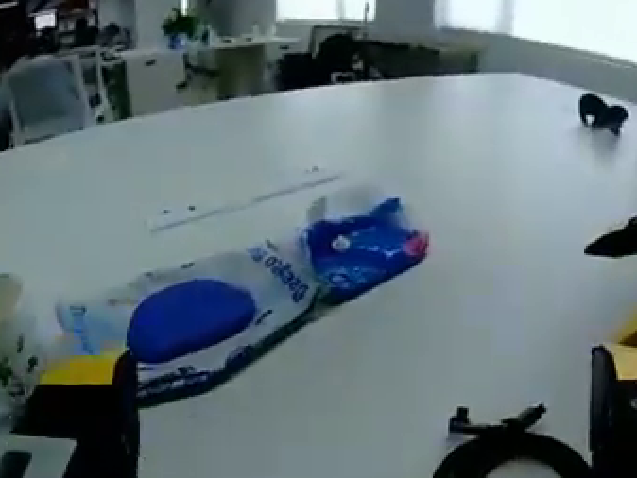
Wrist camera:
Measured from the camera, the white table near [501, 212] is 0.48m away.
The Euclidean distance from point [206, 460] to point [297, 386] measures 0.08m.
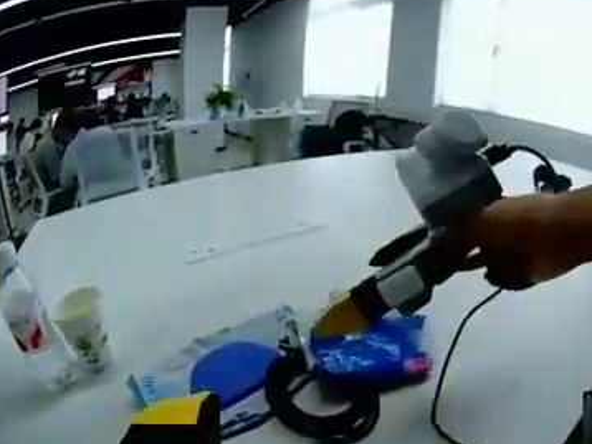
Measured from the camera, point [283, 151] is 3.55m away.
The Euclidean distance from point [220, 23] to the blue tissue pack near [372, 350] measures 6.11m.
